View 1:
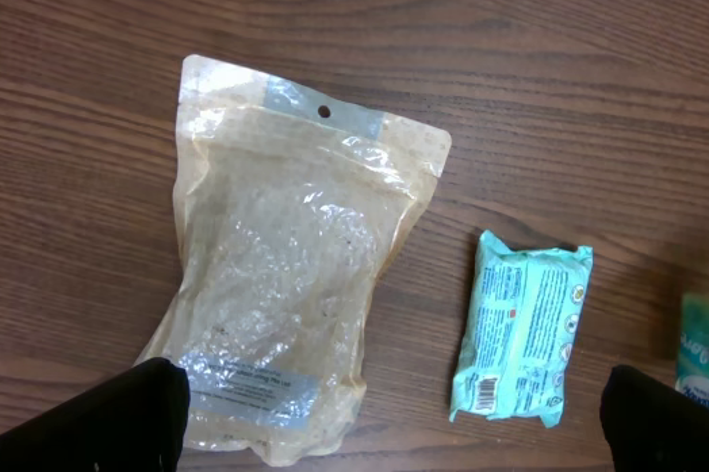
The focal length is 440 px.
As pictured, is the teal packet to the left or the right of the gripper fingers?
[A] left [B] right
[B] right

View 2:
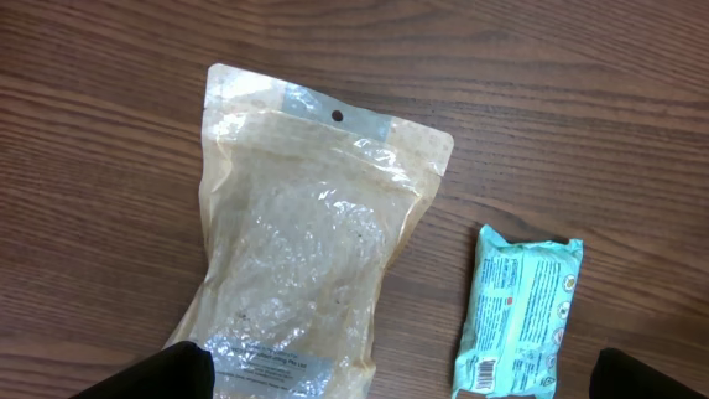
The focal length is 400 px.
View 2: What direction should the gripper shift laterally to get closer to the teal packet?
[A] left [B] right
[B] right

